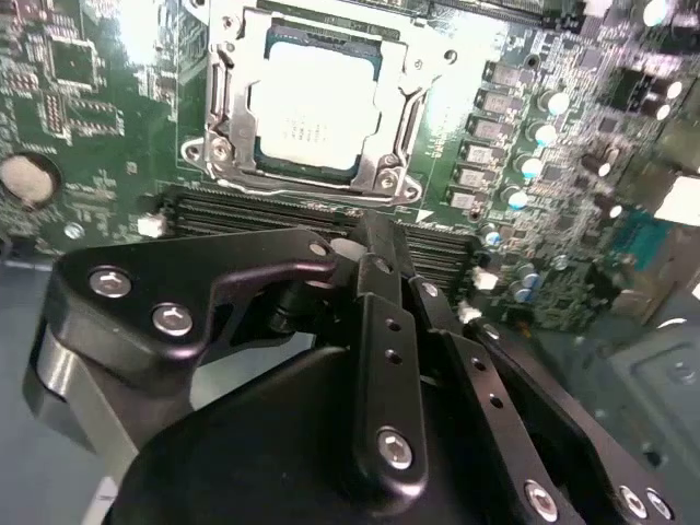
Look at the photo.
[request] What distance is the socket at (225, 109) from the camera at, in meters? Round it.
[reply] Around 0.17 m.
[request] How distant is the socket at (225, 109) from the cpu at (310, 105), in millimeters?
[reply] Around 33 mm.
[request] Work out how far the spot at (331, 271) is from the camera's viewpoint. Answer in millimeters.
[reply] Around 110 mm.
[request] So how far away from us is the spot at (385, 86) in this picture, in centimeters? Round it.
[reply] Around 16 cm.
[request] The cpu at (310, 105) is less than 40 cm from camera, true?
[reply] Yes.
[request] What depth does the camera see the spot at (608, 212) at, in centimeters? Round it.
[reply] Around 19 cm.
